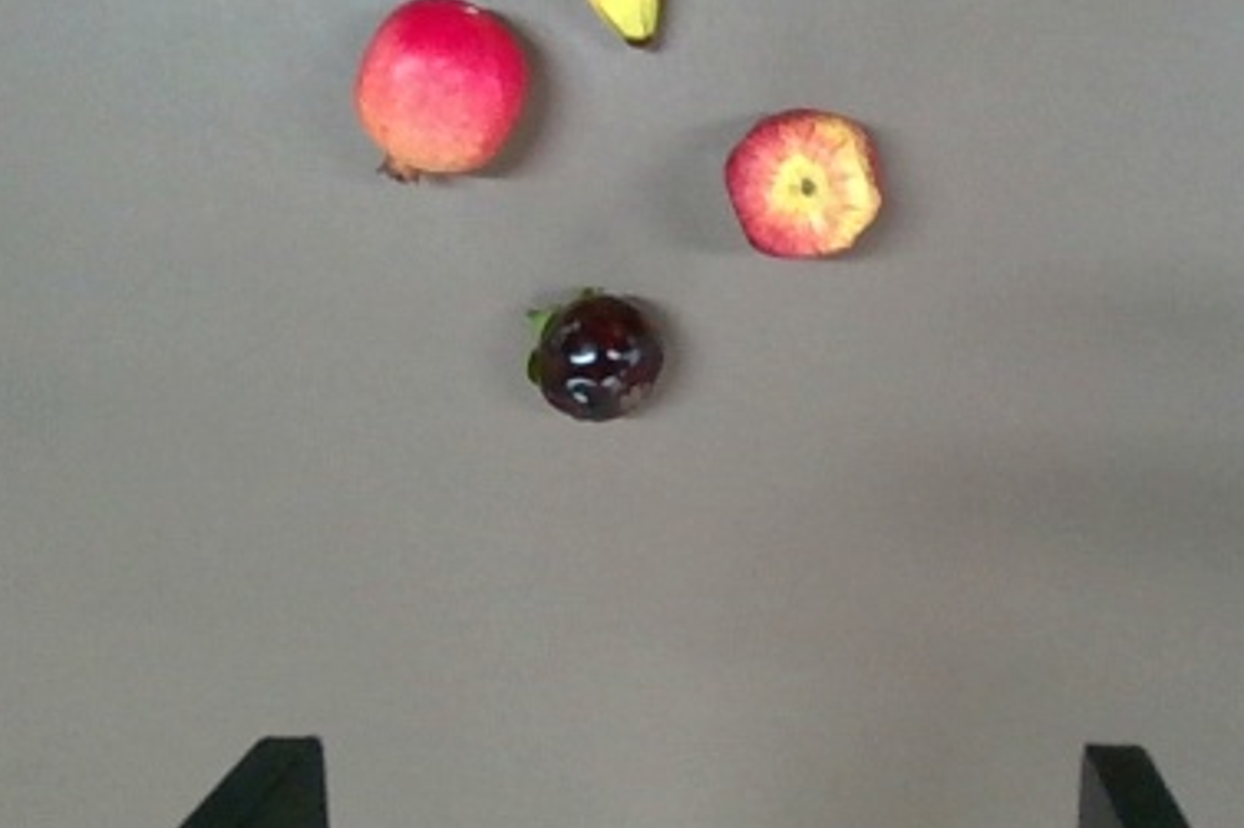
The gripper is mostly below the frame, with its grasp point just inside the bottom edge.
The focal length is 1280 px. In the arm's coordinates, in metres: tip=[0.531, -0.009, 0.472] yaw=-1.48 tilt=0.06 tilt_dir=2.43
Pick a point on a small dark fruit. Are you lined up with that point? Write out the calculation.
Small dark fruit: at (598, 344)
Going straight down, the gripper lands at: (802, 330)
Offset right in the image: about -0.093 m
Offset up in the image: about 0.000 m
Image right, in the arm's axes = (cos(yaw), sin(yaw)) = (cos(-1.48), sin(-1.48)) = (0.091, -0.996)
Image up, in the arm's axes = (-sin(yaw), cos(yaw)) = (0.996, 0.091)
Move = offset right * image right + offset up * image up = -0.093 * (0.091, -0.996) + 0.000 * (0.996, 0.091) = (-0.008, 0.093) m
Goal = tip + move = (0.531, -0.009) + (-0.008, 0.093) = (0.523, 0.084) m
Distance to move = sqrt((-0.008)^2 + 0.093^2) = 0.093 m
Lined up (within 0.02 m)? 0.093 >= 0.02, so no
